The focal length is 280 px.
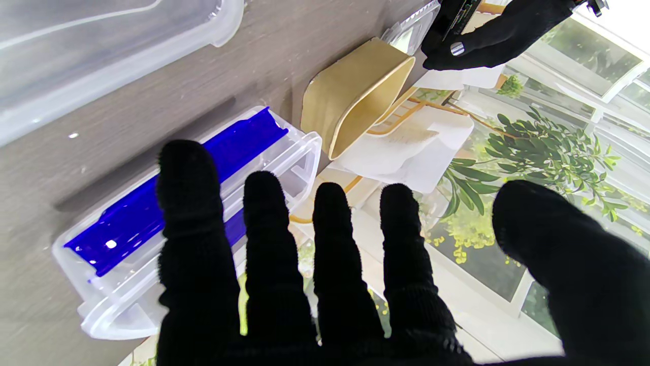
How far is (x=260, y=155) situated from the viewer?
22.5cm

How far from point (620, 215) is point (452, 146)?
0.380 meters

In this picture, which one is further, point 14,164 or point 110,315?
point 110,315

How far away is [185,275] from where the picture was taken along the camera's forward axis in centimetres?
7.8

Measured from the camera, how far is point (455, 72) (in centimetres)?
87.1

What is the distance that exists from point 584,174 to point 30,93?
90.6 centimetres

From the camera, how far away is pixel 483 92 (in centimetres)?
82.7

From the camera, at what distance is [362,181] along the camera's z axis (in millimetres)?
597

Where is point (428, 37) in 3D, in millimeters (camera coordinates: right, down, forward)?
(195, -288, 558)

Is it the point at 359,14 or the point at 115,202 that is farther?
the point at 359,14

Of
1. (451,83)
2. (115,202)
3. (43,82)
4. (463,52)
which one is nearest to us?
(43,82)

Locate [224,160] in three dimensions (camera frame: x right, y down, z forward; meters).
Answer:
(-0.080, -0.015, 0.206)

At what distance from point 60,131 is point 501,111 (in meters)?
0.907

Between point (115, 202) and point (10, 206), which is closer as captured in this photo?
point (10, 206)

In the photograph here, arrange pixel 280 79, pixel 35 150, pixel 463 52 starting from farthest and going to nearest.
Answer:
pixel 463 52 > pixel 280 79 > pixel 35 150

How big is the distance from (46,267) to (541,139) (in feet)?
3.055

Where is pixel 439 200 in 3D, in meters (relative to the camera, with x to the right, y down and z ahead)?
(0.224, 0.041, 0.578)

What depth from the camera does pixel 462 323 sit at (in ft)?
1.483

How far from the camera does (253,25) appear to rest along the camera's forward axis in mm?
191

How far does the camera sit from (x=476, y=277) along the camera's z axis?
49.0 cm

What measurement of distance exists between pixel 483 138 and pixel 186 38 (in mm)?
726

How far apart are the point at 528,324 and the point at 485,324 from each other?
7.5 cm

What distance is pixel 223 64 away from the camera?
192mm
